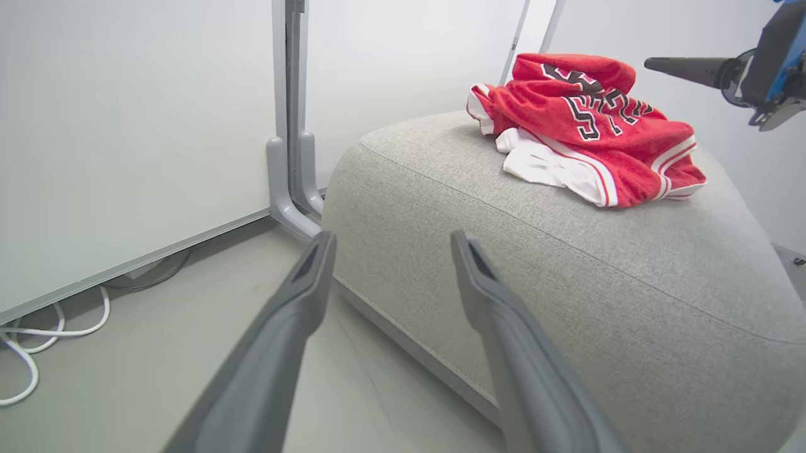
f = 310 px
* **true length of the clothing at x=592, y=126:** 27.5 centimeters
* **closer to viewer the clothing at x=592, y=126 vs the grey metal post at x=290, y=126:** The clothing
